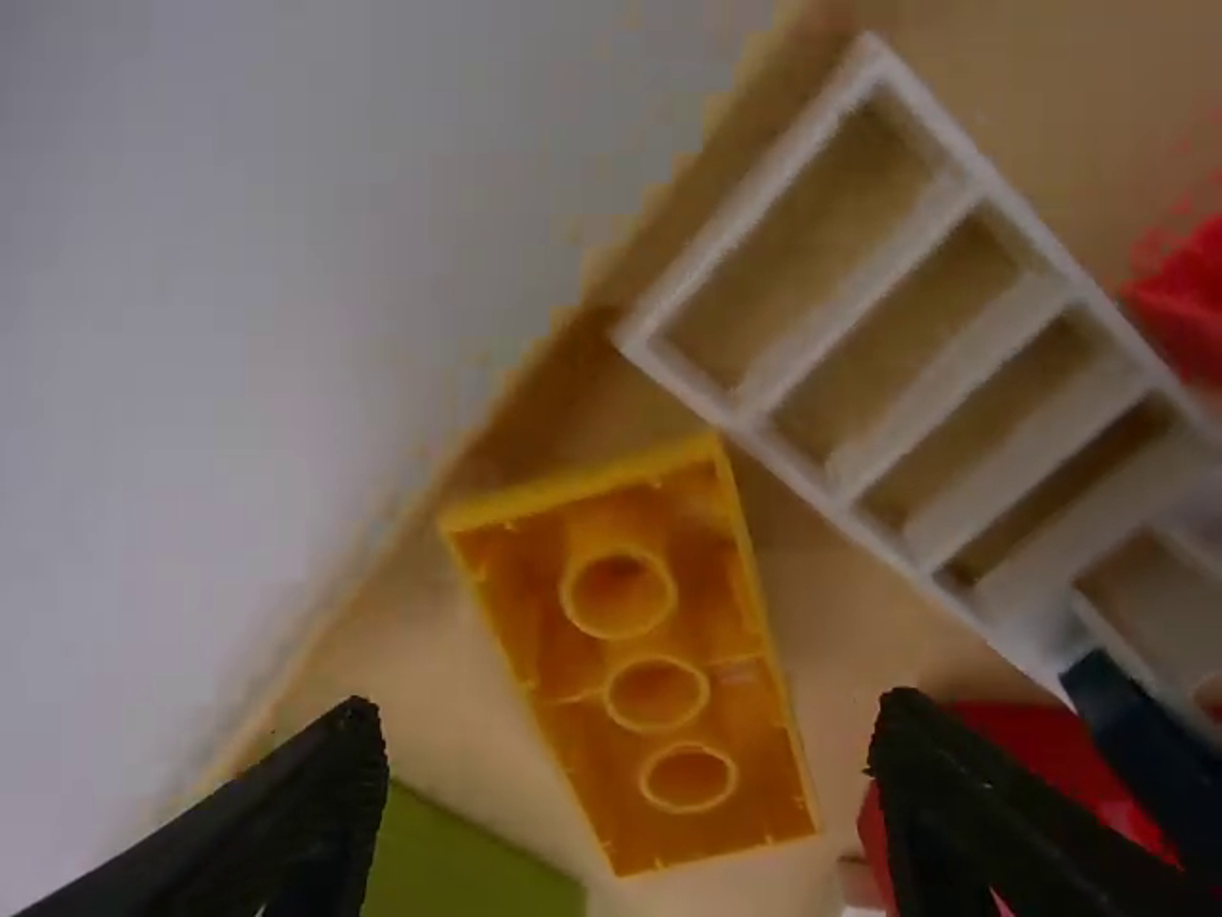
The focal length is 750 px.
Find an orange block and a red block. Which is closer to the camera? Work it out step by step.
Orange block: pixel (673, 660), depth ≈ 9.5 cm
Red block: pixel (1062, 751), depth ≈ 12.4 cm
Depths: 9.5 < 12.4
Closer to the camera: orange block
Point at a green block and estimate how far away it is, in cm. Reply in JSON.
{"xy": [461, 862], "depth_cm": 13.5}
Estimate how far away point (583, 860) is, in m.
0.15
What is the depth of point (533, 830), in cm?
14.3
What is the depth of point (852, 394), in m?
0.10
